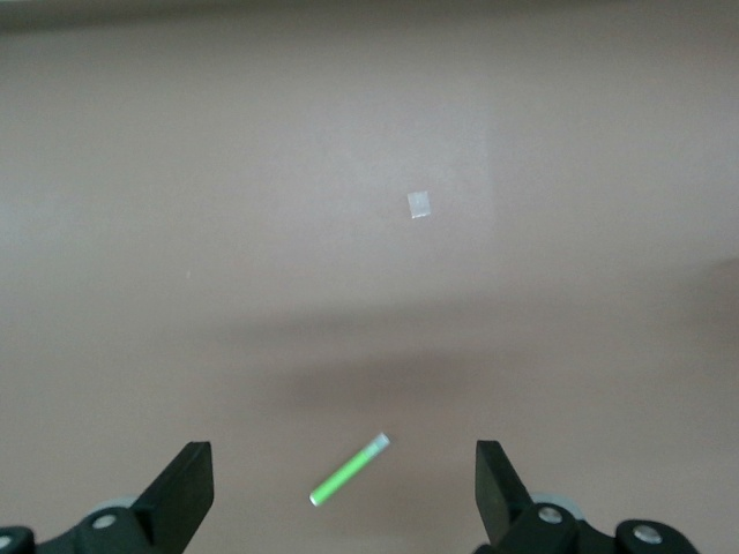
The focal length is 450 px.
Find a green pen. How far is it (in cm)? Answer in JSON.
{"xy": [325, 491], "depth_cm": 59.1}
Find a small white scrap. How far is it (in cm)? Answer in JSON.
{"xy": [419, 202], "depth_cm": 55.2}
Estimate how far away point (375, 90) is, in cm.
53.6
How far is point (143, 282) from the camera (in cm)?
56.9
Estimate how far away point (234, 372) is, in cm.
58.3
